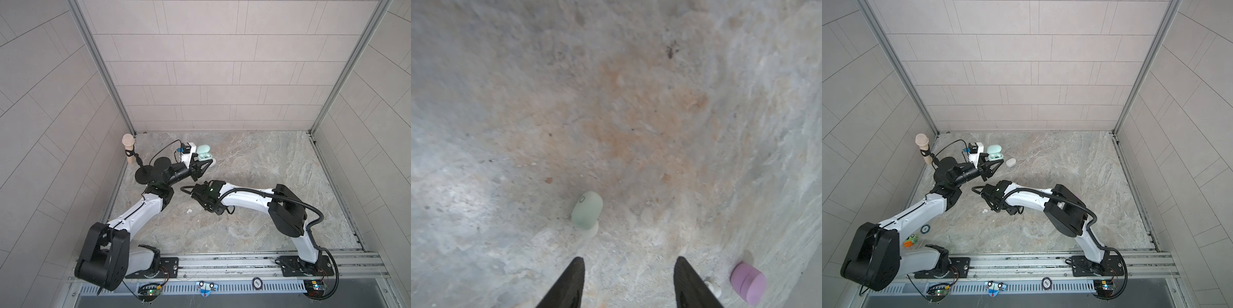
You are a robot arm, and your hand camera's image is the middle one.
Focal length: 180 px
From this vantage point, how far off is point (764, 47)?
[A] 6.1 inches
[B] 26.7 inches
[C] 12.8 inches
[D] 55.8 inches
[A] 6.1 inches
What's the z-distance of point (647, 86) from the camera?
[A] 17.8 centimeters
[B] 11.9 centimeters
[B] 11.9 centimeters
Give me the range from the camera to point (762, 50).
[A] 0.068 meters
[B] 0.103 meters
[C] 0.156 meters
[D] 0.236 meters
[C] 0.156 meters
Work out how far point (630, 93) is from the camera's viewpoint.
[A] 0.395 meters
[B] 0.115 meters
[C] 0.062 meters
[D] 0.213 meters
[B] 0.115 meters
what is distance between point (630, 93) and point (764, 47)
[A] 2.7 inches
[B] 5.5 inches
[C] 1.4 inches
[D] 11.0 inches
[B] 5.5 inches
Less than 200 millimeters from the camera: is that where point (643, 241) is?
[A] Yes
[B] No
[A] Yes
